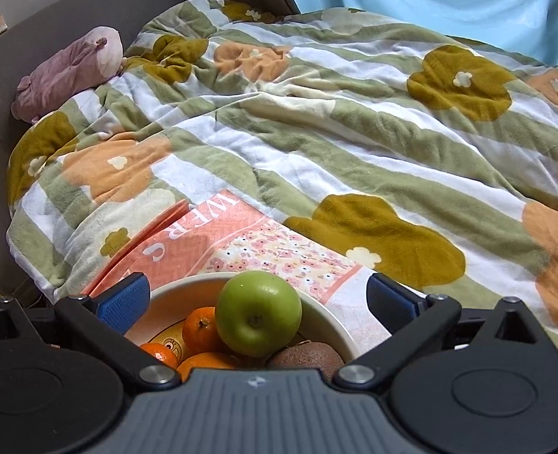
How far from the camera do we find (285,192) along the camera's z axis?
1.958 ft

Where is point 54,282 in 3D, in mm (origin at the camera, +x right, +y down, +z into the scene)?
(-479, 131, 612)

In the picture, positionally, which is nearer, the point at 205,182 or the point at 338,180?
the point at 338,180

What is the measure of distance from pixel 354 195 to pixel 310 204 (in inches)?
3.08

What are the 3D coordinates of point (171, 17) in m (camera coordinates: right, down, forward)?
(-0.381, -0.750, 1.010)

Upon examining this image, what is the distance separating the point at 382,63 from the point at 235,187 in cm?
49.3

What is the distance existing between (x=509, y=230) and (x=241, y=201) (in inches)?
15.66

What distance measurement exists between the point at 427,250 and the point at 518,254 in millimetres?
150

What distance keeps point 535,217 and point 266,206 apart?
1.519 ft

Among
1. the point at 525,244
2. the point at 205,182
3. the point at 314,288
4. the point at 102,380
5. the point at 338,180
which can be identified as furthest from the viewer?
the point at 205,182

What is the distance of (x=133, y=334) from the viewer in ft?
0.770

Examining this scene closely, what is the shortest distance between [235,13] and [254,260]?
46.74 inches

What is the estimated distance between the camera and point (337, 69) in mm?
787

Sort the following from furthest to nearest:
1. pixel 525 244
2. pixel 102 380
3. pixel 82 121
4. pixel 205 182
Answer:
1. pixel 82 121
2. pixel 205 182
3. pixel 525 244
4. pixel 102 380

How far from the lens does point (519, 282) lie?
1.291ft

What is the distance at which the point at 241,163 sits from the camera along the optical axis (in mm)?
683

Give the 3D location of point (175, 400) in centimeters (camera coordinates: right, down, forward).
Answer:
(-1.7, 3.1, 5.2)

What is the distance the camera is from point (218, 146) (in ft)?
2.425

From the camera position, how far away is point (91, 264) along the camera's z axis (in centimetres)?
57.3

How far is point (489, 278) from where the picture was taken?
1.341ft

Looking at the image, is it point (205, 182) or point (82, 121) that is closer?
point (205, 182)

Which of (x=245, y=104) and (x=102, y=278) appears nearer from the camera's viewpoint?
(x=102, y=278)

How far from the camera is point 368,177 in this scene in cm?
59.0
